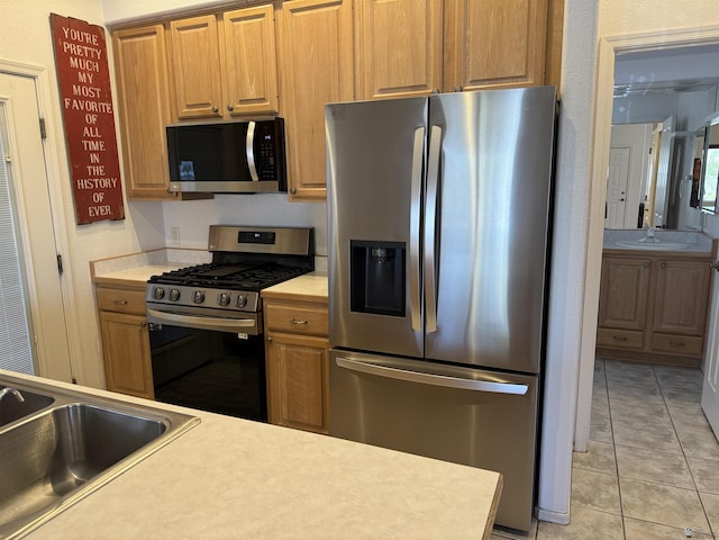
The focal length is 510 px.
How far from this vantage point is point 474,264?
196cm

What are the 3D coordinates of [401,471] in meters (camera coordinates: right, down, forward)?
(0.08, 0.40, 1.02)

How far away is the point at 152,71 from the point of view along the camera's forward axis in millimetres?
3008

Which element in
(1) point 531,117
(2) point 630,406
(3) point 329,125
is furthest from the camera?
(2) point 630,406

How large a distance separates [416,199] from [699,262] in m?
2.85

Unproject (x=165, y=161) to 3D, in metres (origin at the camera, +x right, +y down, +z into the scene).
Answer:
(-1.17, -0.65, 3.10)

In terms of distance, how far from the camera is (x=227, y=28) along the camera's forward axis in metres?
2.77

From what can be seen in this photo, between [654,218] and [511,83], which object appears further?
[654,218]

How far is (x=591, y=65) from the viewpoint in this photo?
73.9 inches

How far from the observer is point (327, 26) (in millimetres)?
2520

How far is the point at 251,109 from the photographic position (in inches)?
109

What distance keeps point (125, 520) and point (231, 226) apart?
2584mm

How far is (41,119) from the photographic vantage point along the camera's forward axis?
276 cm

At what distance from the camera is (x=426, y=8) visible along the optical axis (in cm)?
229

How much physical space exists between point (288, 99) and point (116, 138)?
1.24 m

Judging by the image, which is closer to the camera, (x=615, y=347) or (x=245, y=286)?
(x=245, y=286)

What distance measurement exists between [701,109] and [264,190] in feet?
11.7

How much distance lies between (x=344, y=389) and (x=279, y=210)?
52.2 inches

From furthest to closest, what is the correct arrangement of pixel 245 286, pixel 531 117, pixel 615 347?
pixel 615 347, pixel 245 286, pixel 531 117

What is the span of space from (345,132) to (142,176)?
1.67 metres

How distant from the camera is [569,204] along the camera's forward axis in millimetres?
1944

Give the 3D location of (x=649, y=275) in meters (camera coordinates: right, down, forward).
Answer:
(2.19, 0.04, 3.86)

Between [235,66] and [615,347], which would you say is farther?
[615,347]
